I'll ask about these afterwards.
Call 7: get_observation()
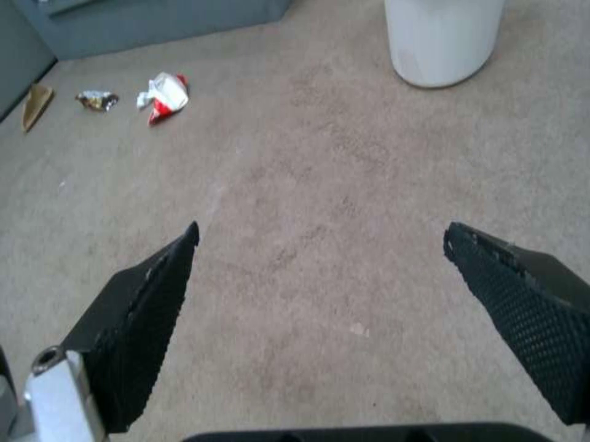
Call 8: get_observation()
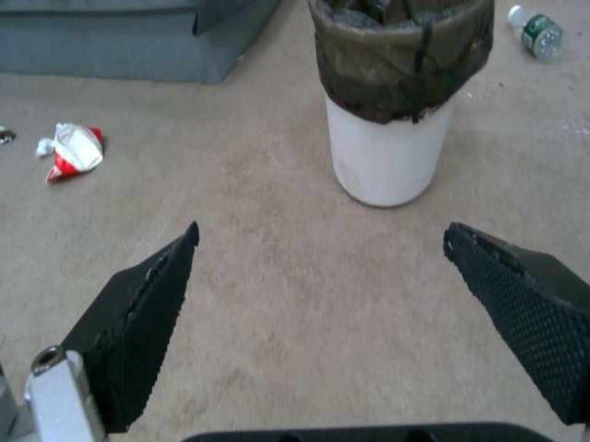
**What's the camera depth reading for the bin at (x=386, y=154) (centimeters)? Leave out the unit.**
49.1

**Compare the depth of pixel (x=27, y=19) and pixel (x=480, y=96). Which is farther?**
pixel (x=27, y=19)

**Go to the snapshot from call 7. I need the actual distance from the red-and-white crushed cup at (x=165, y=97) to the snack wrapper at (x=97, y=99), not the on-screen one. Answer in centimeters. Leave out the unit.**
43.3

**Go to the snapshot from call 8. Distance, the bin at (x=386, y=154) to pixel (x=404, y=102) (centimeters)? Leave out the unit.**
8.5

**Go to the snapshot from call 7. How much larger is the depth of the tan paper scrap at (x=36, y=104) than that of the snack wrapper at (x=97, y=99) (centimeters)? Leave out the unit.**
23.3

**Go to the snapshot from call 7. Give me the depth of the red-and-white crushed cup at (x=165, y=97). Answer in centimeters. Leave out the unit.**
96.3

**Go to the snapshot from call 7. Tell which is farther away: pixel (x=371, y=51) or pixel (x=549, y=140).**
pixel (x=371, y=51)

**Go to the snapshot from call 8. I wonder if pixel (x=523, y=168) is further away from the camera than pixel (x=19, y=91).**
No.

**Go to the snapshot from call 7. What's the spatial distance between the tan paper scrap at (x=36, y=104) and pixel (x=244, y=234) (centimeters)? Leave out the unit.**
145.8

